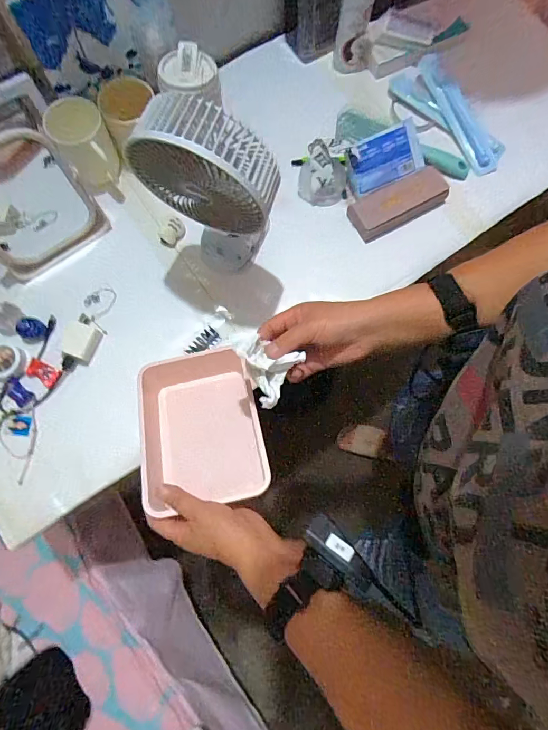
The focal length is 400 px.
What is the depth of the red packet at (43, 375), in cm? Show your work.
Endpoints: (28, 363), (57, 381)
True size ≈ 5.0 cm
Size in the image = √((57 − 28)² + (381 − 363)²) = 34 px
Distance from the camera = focal length × true size / size in the image = 400 × 5.0 / 34 = 58.8 cm
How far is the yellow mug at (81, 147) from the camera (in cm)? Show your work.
Endpoints: (49, 105), (118, 197)
True size ≈ 18.0 cm
Size in the image = √((118 − 49)² + (197 − 105)²) = 115 px
Distance from the camera = focal length × true size / size in the image = 400 × 18.0 / 115 = 62.6 cm
